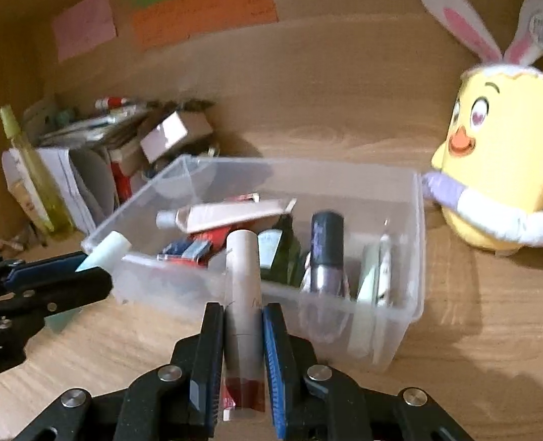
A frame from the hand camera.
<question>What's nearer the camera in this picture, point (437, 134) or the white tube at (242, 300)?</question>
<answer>white tube at (242, 300)</answer>
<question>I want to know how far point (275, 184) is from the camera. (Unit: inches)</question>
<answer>12.5</answer>
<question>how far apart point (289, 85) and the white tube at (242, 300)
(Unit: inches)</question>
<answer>12.4</answer>
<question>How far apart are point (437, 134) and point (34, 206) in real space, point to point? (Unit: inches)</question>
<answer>22.4</answer>
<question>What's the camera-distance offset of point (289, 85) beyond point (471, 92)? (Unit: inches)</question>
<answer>5.5</answer>
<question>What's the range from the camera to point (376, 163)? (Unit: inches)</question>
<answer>15.2</answer>
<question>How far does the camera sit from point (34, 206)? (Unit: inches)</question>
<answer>14.5</answer>
